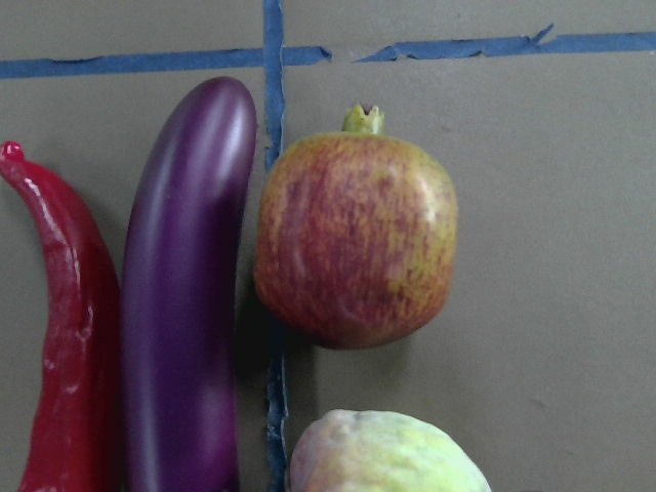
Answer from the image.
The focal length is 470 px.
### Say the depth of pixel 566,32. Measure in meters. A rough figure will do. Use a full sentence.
Pixel 566,32 lies at roughly 0.23 m from the camera.

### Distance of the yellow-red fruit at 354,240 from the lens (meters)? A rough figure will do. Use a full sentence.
The yellow-red fruit at 354,240 is at a depth of 0.14 m.

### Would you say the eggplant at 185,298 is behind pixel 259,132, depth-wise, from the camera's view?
no

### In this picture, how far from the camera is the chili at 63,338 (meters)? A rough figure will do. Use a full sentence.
Seen from the camera, the chili at 63,338 lies at a depth of 0.18 m.

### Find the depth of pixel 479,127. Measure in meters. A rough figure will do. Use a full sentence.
From the lens, pixel 479,127 is about 0.22 m away.

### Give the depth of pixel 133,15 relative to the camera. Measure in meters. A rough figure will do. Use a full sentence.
From the viewpoint of this photo, pixel 133,15 is 0.24 m away.

